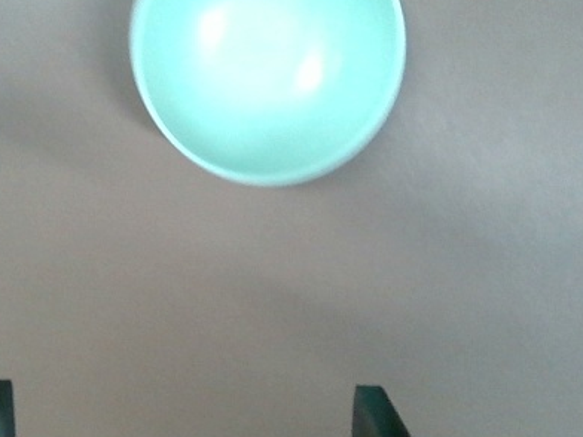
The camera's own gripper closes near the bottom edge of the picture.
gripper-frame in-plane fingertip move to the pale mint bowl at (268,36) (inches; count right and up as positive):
(1, 6)
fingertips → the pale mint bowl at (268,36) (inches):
9
